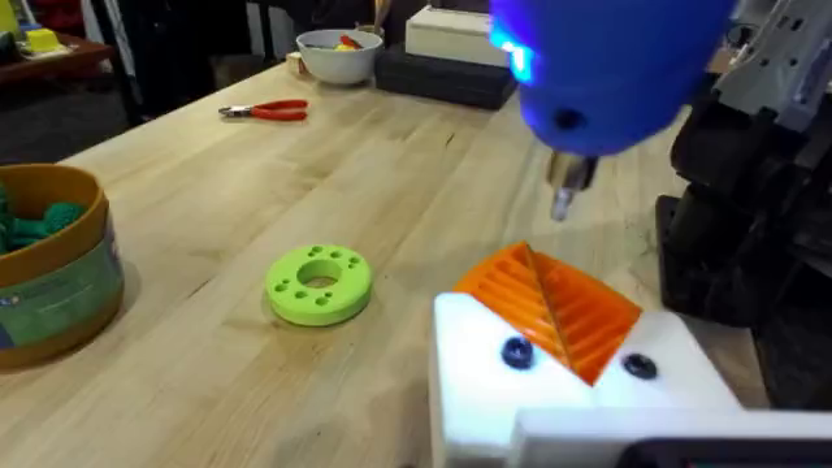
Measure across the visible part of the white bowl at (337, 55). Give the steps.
Actual size ≈ 12.5 cm
Edges: (302, 57), (375, 57)
Apparent size = 375 - 302 = 73 px
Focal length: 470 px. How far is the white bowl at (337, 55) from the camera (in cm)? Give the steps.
Depth = focal length · actual size / apparent size = 470 · 12.5 / 73 = 80.5 cm
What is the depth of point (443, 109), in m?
0.786
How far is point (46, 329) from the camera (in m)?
0.326
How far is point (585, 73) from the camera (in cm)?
8.3
